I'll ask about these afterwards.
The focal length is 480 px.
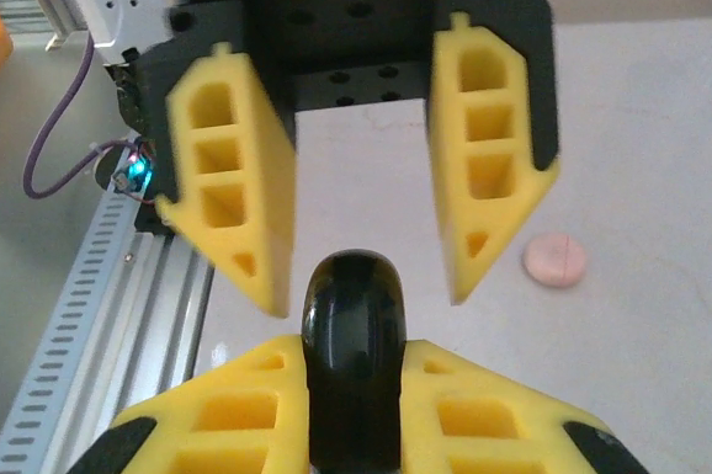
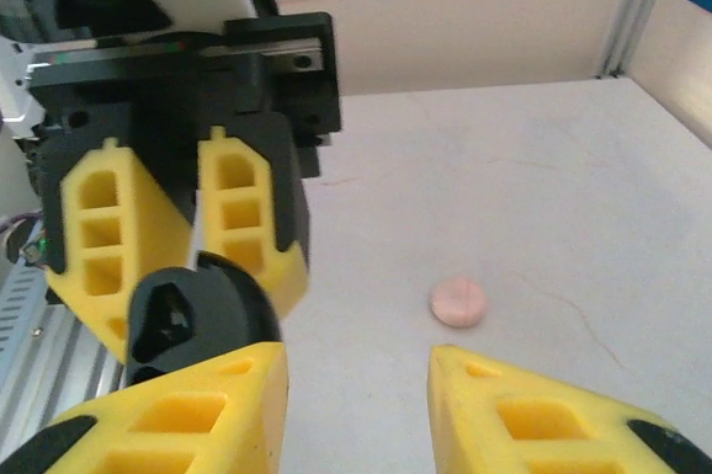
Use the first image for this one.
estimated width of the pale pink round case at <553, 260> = 5.2 centimetres.
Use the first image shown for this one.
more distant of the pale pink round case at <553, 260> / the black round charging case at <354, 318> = The pale pink round case.
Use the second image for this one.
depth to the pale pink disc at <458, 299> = 43.5 centimetres.
